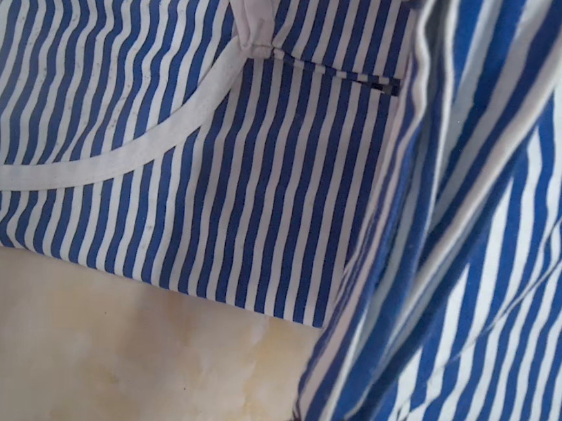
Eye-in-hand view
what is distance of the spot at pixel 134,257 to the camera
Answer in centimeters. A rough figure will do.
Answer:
22 centimeters
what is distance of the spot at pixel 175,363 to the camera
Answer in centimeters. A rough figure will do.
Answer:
22 centimeters
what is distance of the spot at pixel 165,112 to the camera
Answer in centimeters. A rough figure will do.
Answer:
22 centimeters
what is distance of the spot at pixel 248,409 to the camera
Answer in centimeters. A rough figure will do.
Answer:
21 centimeters
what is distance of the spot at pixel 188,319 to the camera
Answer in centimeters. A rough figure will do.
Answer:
22 centimeters
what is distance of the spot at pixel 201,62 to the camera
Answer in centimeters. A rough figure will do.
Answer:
22 centimeters
